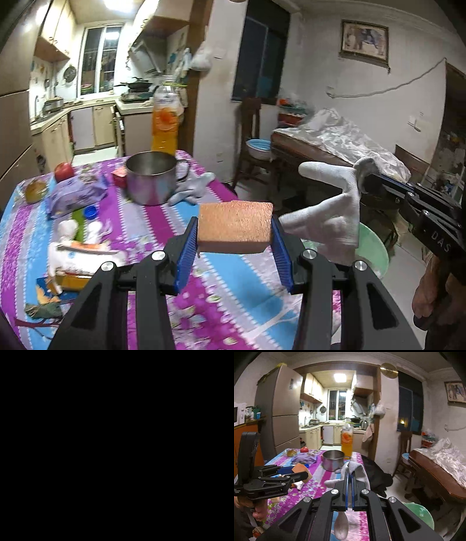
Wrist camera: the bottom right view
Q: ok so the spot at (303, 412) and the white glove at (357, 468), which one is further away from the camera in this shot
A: spot at (303, 412)
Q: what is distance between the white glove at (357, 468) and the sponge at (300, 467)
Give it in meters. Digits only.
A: 0.133
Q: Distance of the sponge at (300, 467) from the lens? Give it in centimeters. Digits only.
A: 17.7
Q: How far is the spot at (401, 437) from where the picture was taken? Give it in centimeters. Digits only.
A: 139.3
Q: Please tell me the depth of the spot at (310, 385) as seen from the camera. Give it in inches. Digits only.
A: 65.9
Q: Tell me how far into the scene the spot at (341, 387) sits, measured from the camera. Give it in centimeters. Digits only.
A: 280.9
